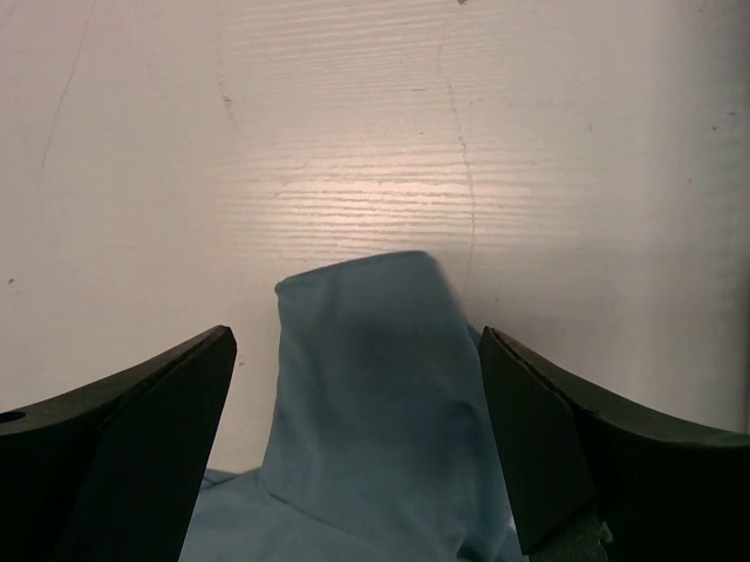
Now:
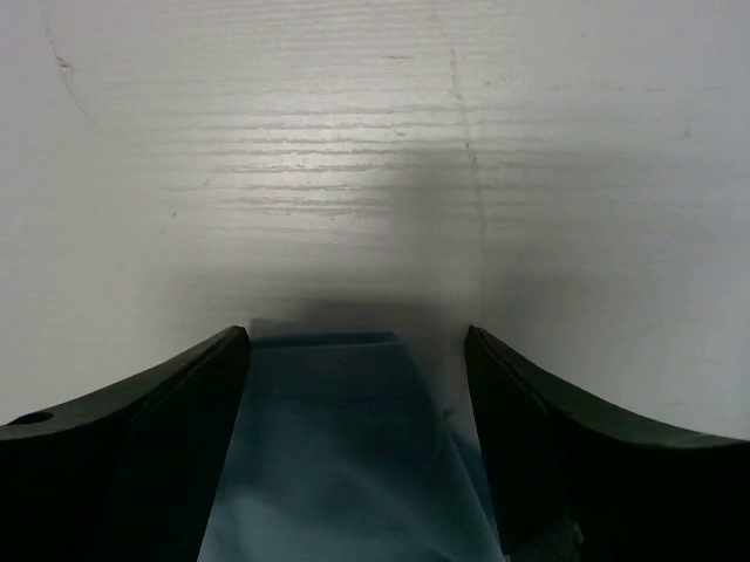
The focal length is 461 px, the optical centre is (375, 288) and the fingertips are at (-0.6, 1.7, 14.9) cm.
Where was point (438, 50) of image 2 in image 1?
[442, 85]
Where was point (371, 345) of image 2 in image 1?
[402, 261]
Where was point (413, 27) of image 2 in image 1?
[427, 74]
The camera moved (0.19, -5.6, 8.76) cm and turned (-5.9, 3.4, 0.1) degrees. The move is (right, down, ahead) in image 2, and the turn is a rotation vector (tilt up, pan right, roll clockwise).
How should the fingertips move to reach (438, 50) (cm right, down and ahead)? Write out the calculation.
Same point in image 1: (442, 85)
Lens distortion: small
With the camera's turn undone = (442, 85) rotated by (5.9, -3.4, -0.1) degrees = (417, 27)
Parallax in y = 27 - 50 = -23 px
Pixels from centre = 27 - 288 = -261 px
Depth = (focal length * move down - pixels from centre * move ahead) / parallax = (461 * (-5.6) - (-261) * 8.76) / (-23) = (-2581.6 - (-2286.36)) / (-23) = -295.24 / (-23) = 12.8 cm
Right of the camera = (x - centre x) * depth / focal length = (438 - 375) * 12.8 / 461 = 1.7 cm
Down from the camera = (y - centre y) * depth / focal length = (50 - 288) * 12.8 / 461 = -6.6 cm
From the fingertips = (right, down, depth) - fingertips = (1.7, -6.6, 12.8) - (-0.6, 1.7, 14.9) = (2.3, -8.3, -2.1) cm
Between the fingers? no
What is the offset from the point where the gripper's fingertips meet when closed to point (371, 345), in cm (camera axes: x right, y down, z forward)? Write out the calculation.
Same point in image 1: (402, 261)
Lens distortion: small
With the camera's turn undone = (402, 261) rotated by (5.9, -3.4, -0.1) degrees = (375, 213)
Parallax in y = 213 - 345 = -132 px
Pixels from centre = 213 - 288 = -75 px
Depth = (focal length * move down - pixels from centre * move ahead) / parallax = (461 * (-5.6) - (-75) * 8.76) / (-132) = (-2581.6 - (-657)) / (-132) = -1924.6 / (-132) = 14.6 cm
Right of the camera = (x - centre x) * depth / focal length = (371 - 375) * 14.6 / 461 = -0.1 cm
Down from the camera = (y - centre y) * depth / focal length = (345 - 288) * 14.6 / 461 = 1.8 cm
From the fingertips = (right, down, depth) - fingertips = (-0.1, 1.8, 14.6) - (-0.6, 1.7, 14.9) = (0.5, 0.1, -0.3) cm
Between the fingers? yes
